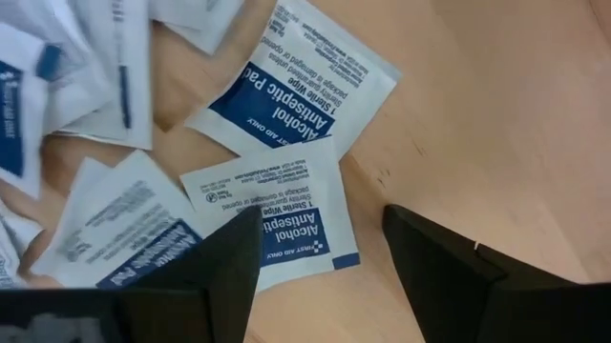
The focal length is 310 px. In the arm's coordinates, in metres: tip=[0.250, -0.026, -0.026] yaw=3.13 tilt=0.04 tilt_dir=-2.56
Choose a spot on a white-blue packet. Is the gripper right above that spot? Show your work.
White-blue packet: pixel (284, 179)
Where the gripper would land: (333, 222)
Error right in the picture ≈ -0.016 m
Error up in the picture ≈ 0.022 m
Picture right, in the arm's axes = (cos(yaw), sin(yaw)) = (cos(3.13), sin(3.13)) = (-1.000, 0.012)
Picture up, in the arm's axes = (-sin(yaw), cos(yaw)) = (-0.012, -1.000)
Move = error right * picture right + error up * picture up = -0.016 * (-1.000, 0.012) + 0.022 * (-0.012, -1.000) = (0.016, -0.022) m
New position = tip + move = (0.250, -0.026) + (0.016, -0.022) = (0.266, -0.048) m
Distance to move = sqrt(0.016^2 + (-0.022)^2) = 0.027 m
Lined up (within 0.02 m)? 0.027 >= 0.02, so no
